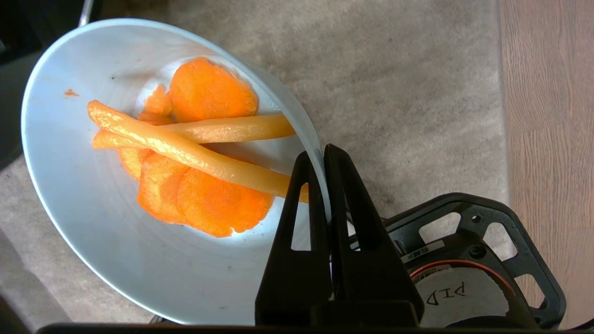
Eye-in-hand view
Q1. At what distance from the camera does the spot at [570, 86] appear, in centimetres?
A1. 66.2 centimetres

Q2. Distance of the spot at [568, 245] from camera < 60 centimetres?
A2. no

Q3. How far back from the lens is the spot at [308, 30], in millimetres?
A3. 657 millimetres

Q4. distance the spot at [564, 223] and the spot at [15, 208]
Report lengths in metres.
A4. 1.598 metres

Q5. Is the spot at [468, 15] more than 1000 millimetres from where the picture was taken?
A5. no

